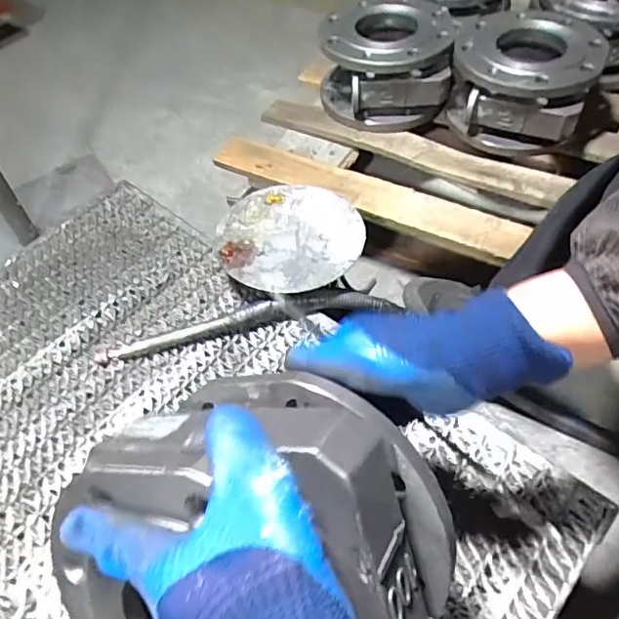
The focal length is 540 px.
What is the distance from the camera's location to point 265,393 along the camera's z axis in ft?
1.11

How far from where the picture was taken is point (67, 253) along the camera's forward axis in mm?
675

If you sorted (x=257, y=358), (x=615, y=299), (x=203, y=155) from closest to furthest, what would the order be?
(x=615, y=299) < (x=257, y=358) < (x=203, y=155)

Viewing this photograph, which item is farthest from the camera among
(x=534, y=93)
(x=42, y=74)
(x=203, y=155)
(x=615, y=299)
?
(x=42, y=74)

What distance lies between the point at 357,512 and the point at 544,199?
0.66 m

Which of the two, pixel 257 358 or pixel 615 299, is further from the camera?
pixel 257 358

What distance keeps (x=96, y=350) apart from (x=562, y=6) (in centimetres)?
84.2

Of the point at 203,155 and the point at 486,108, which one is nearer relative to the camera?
the point at 486,108

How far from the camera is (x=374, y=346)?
31.6 cm

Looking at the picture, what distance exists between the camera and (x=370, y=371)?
317mm

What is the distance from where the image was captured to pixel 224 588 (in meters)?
0.20

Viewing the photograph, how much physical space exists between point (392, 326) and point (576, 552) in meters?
0.27

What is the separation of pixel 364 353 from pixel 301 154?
24.41 inches

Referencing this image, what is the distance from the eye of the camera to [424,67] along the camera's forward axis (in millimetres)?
808

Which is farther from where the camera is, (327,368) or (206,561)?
(327,368)

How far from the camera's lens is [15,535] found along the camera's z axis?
47.4 cm

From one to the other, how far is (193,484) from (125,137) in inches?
40.21

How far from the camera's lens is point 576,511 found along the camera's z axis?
0.45 metres

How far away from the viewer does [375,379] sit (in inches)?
12.46

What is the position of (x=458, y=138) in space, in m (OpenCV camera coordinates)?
(0.238, -0.274, 0.868)

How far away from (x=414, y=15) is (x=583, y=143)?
0.34 m

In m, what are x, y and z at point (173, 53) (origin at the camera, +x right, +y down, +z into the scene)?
(-0.297, -0.559, 1.185)

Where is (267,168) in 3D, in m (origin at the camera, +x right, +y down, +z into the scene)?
(-0.066, -0.220, 0.845)
